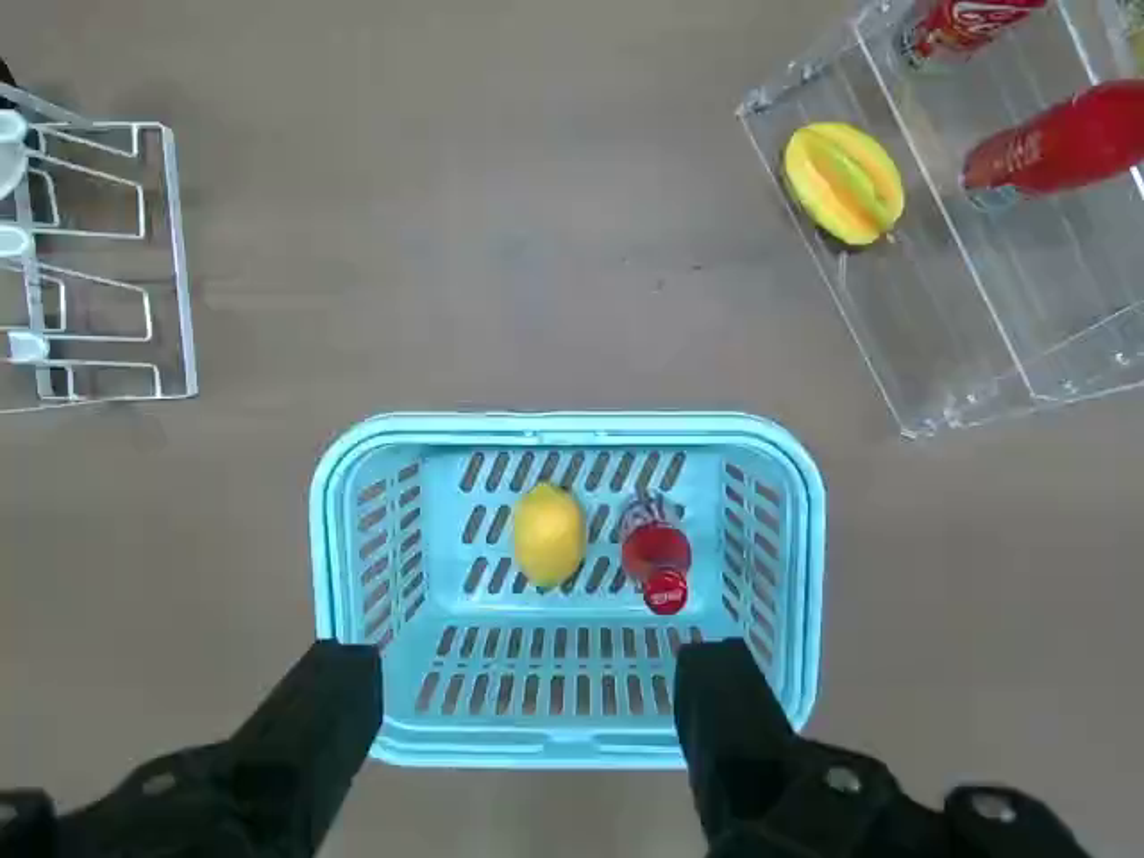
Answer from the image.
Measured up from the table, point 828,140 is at 0.055 m.
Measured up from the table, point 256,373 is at 0.000 m.
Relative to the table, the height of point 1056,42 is 0.036 m.
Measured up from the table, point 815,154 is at 0.055 m.
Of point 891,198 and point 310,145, point 310,145 is lower.
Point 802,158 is 0.050 m above the table.
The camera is 0.596 m above the table.
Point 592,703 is 0.135 m above the table.
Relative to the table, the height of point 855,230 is 0.046 m.
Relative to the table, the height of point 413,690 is 0.122 m.
